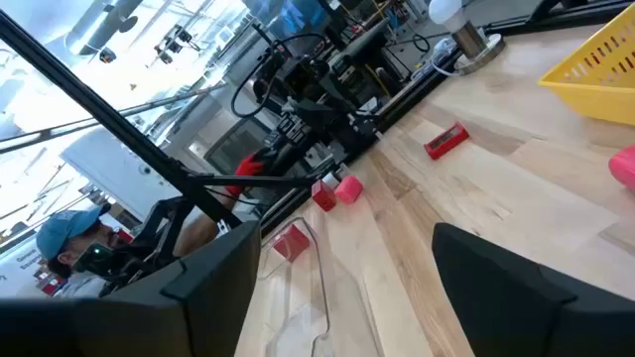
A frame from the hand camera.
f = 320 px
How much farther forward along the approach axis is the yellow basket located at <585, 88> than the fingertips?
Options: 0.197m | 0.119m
0.197m
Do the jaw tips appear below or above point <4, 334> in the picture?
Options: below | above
above
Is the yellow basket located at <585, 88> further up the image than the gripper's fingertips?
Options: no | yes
yes
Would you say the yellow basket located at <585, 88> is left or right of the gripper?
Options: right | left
right
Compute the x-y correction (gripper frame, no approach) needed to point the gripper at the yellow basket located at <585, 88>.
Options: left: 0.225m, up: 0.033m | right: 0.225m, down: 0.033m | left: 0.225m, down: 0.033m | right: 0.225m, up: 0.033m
right: 0.225m, up: 0.033m
